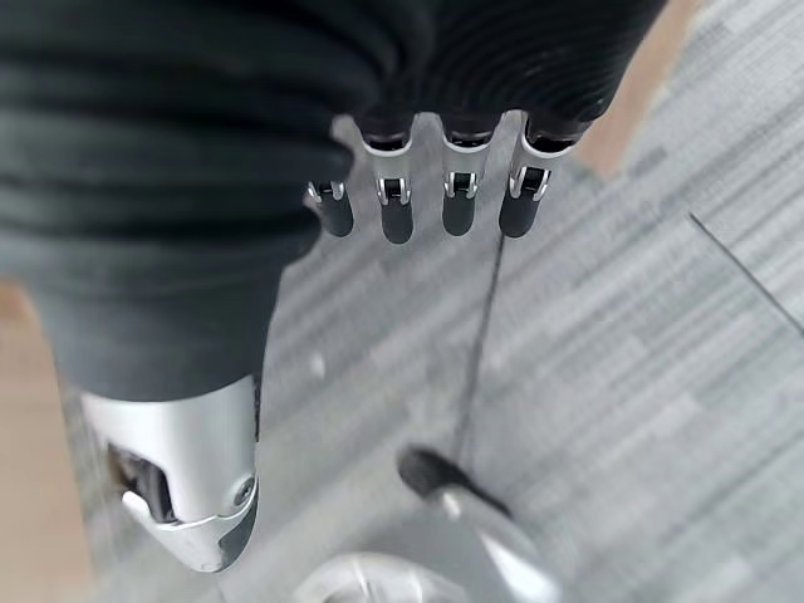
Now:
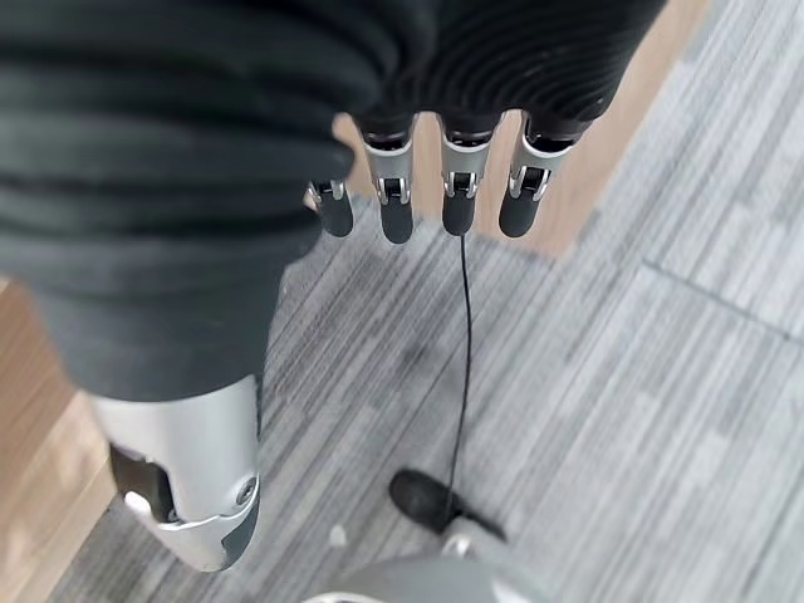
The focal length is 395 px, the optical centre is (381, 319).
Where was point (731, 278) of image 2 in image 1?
[772, 259]
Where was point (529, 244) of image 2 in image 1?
[580, 162]
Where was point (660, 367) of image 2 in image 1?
[662, 319]
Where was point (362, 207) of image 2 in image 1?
hidden
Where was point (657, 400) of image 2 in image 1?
[647, 348]
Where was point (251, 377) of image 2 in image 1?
on the gripper
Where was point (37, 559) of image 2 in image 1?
hidden
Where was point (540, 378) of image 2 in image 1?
[542, 294]
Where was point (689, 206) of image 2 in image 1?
[759, 176]
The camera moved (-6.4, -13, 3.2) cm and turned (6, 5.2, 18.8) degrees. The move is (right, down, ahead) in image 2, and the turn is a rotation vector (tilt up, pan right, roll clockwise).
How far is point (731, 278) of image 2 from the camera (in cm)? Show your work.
Same point in image 1: (772, 259)
Lens distortion: small
Without the rotation = (772, 259) rotated by (-6, -5.2, -18.8) degrees = (670, 198)
Disparity in y = 198 - 278 = -80 px
Pixels from centre = 198 - 319 = -121 px
Depth = (focal length * move down - pixels from centre * move ahead) / disparity = (395 * (-13) - (-121) * 3.2) / (-80) = (-5135 - (-387.2)) / (-80) = -4747.8 / (-80) = 59.3 cm
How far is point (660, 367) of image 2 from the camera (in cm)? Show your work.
Same point in image 1: (662, 319)
Lens distortion: small
Without the rotation = (662, 319) rotated by (-6, -5.2, -18.8) degrees = (603, 279)
Disparity in y = 279 - 367 = -88 px
Pixels from centre = 279 - 319 = -40 px
Depth = (focal length * move down - pixels from centre * move ahead) / disparity = (395 * (-13) - (-40) * 3.2) / (-88) = (-5135 - (-128)) / (-88) = -5007 / (-88) = 56.9 cm
